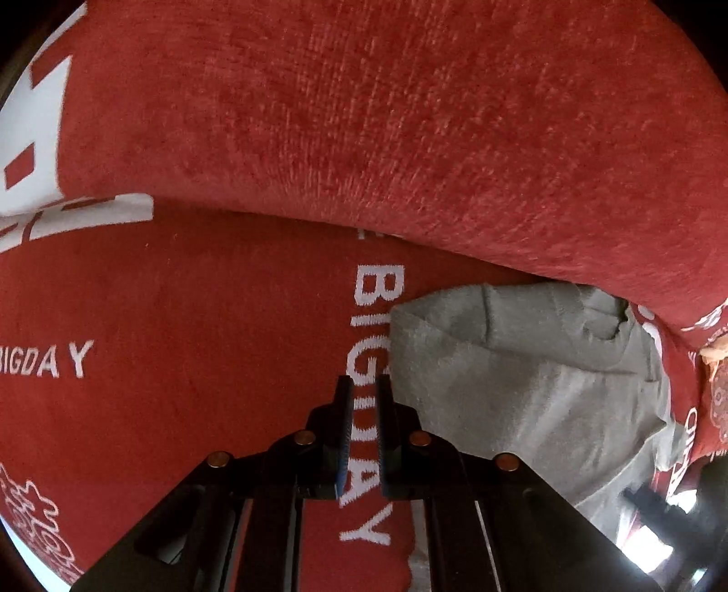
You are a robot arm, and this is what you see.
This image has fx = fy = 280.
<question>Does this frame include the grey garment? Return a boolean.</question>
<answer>True</answer>
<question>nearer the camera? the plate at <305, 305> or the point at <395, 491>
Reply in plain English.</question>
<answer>I can't tell, because I don't see any plate.</answer>
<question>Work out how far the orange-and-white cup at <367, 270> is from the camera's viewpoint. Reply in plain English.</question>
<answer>This image doesn't seem to have an orange-and-white cup in it.</answer>
